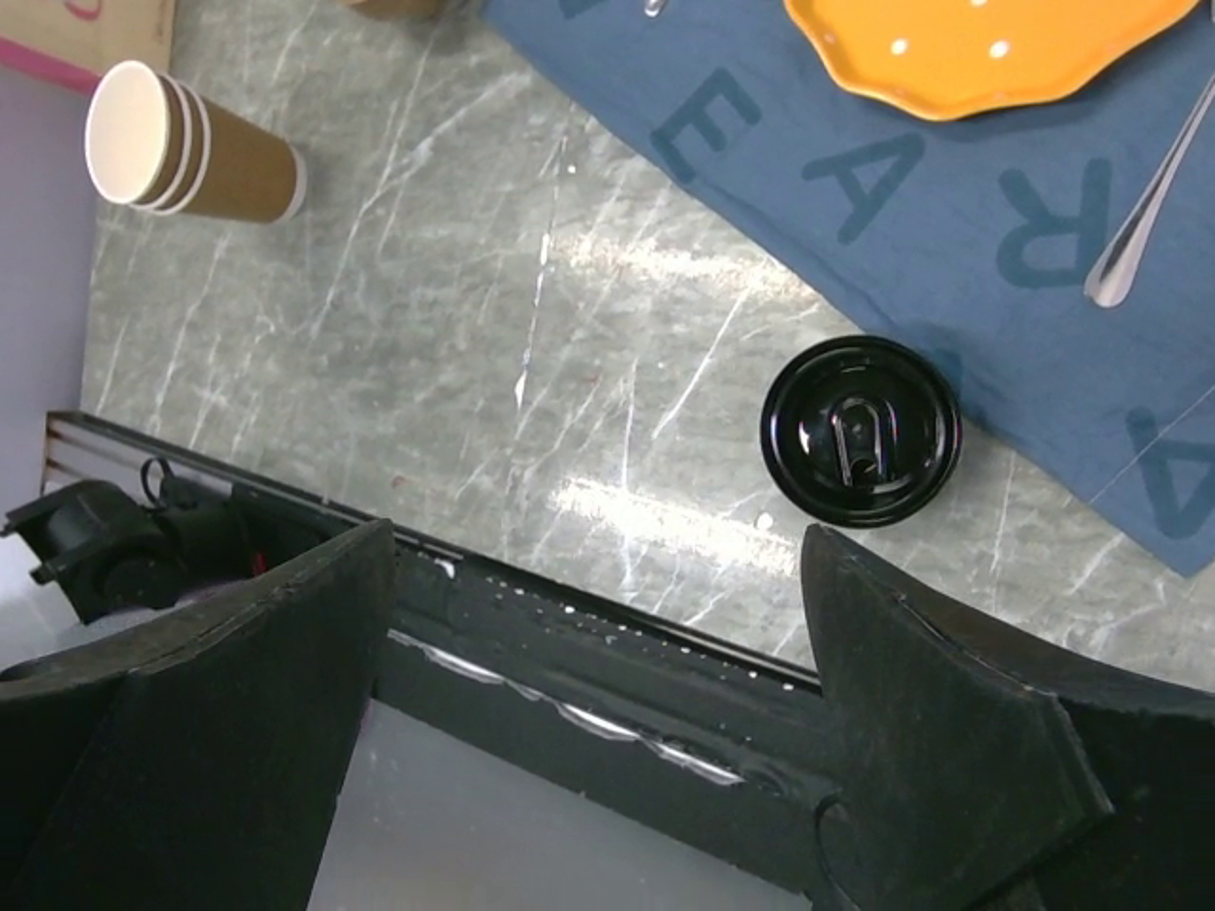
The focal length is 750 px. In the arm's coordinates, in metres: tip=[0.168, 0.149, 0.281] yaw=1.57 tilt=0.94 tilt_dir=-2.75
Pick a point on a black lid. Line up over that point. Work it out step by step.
Black lid: at (862, 418)
Going straight down, the gripper lands at: (848, 476)
Offset right in the picture ≈ 0.006 m
Offset up in the picture ≈ 0.028 m
Picture right, in the arm's axes = (cos(yaw), sin(yaw)) = (cos(1.57), sin(1.57)) = (0.001, 1.000)
Picture up, in the arm's axes = (-sin(yaw), cos(yaw)) = (-1.000, 0.001)
Move = offset right · picture right + offset up · picture up = 0.006 · (0.001, 1.000) + 0.028 · (-1.000, 0.001) = (-0.028, 0.006) m
Target = tip + move = (0.168, 0.149) + (-0.028, 0.006) = (0.140, 0.155) m
Distance to move = √((-0.028)² + 0.006²) = 0.029 m
Lined up before the move (within 0.02 m)? 0.029 ≥ 0.02, so no
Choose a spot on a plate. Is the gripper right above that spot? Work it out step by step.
Plate: at (938, 57)
Going straight down, the gripper lands at: (848, 476)
Offset right in the picture ≈ 0.037 m
Offset up in the picture ≈ 0.202 m
Picture right, in the arm's axes = (cos(yaw), sin(yaw)) = (cos(1.57), sin(1.57)) = (0.001, 1.000)
Picture up, in the arm's axes = (-sin(yaw), cos(yaw)) = (-1.000, 0.001)
Move = offset right · picture right + offset up · picture up = 0.037 · (0.001, 1.000) + 0.202 · (-1.000, 0.001) = (-0.202, 0.037) m
Target = tip + move = (0.168, 0.149) + (-0.202, 0.037) = (-0.034, 0.186) m
Distance to move = √((-0.202)² + 0.037²) = 0.205 m
Lined up (within 0.02 m)? 0.205 ≥ 0.02, so no
